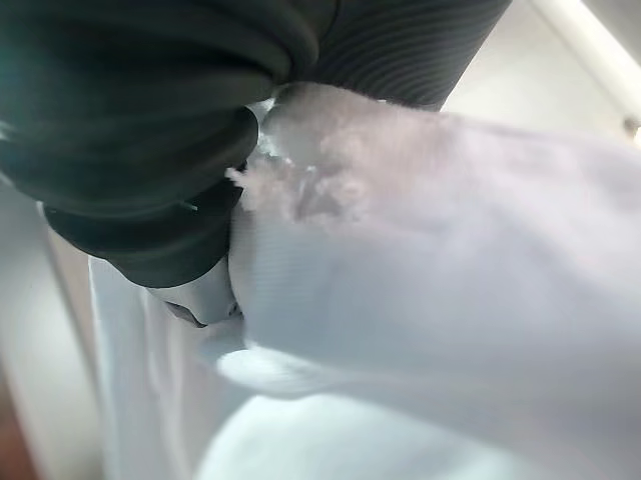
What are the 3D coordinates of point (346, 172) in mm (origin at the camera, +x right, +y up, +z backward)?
(11, 22, -85)

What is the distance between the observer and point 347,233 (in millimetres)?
83

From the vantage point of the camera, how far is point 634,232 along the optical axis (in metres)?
0.088

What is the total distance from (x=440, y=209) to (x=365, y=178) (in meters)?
0.024

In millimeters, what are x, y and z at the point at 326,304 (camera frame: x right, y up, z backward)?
(5, -14, -87)

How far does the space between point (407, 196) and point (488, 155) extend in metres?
0.030

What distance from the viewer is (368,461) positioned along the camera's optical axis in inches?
3.81

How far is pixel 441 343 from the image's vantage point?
0.285 ft

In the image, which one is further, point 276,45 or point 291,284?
point 291,284

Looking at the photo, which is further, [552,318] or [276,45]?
[552,318]

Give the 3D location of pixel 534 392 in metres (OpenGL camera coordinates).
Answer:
(0.065, -0.039, -0.090)

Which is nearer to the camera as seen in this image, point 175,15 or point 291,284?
point 175,15

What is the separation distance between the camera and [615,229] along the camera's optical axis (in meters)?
0.088

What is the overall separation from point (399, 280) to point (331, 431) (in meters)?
0.051

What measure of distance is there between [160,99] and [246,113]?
20 millimetres

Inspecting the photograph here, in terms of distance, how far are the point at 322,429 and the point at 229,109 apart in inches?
3.56

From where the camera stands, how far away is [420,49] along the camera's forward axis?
0.272 ft

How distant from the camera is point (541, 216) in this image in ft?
0.301

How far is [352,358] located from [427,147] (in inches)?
2.56

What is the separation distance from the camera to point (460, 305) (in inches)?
3.40

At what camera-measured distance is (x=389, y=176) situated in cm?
8.8
